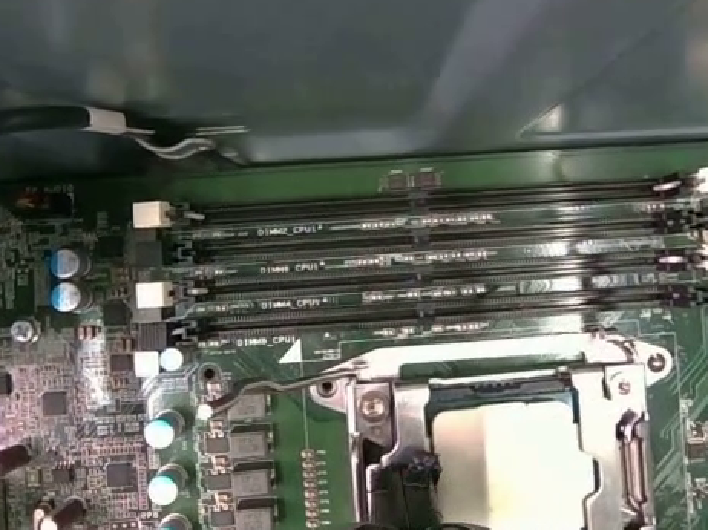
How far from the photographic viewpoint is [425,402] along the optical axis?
167 millimetres

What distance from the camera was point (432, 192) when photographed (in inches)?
6.77

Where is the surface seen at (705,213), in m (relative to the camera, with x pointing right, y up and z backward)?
(0.094, 0.014, -0.160)

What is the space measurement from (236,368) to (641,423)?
0.114 meters

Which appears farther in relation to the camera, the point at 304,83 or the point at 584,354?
the point at 584,354

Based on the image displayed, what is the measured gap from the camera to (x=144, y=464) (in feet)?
0.560

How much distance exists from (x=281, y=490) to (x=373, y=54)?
0.123 metres

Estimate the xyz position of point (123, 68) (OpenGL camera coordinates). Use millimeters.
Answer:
(-39, 34, -103)

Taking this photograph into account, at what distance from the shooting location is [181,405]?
0.562 ft

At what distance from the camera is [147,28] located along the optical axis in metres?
0.088

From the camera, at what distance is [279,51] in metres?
0.100

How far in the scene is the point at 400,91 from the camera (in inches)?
4.90

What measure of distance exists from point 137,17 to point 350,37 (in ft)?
0.104

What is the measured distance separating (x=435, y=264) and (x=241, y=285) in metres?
0.055

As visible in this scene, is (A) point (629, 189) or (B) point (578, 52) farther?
(A) point (629, 189)

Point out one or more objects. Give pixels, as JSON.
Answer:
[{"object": "thin wire lever", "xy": [285, 386]}]

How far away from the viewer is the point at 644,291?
17.2cm
